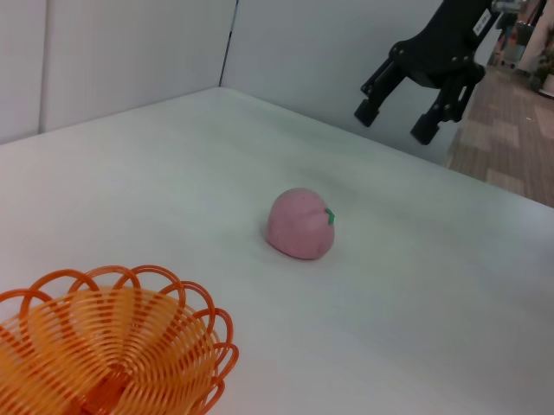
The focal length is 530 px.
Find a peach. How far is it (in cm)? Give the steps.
Pixel: (300, 225)
Edges: (291, 257), (313, 192)
Span in the image = sqrt((313 - 291)**2 + (257 - 192)**2) = 69 px
True span ~ 5.8 cm
Depth = focal length * true span / span in the image = 530 * 5.8 / 69 = 44.6 cm
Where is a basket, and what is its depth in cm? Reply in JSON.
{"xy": [113, 347], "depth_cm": 29.6}
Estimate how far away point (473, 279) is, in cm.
49.5
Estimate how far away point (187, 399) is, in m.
0.260
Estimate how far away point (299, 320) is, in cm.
37.9
